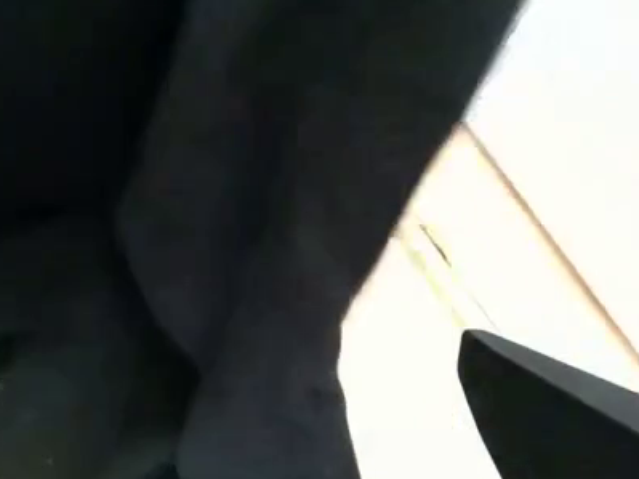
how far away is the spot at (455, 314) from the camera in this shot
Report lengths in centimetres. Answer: 25.0
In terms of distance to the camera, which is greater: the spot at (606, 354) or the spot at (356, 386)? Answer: spot at (606, 354)
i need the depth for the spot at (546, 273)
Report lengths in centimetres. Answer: 28.0
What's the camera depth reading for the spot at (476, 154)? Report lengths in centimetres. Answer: 31.5
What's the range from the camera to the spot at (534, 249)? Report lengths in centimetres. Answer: 28.7
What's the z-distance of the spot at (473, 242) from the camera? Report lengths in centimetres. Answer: 27.8
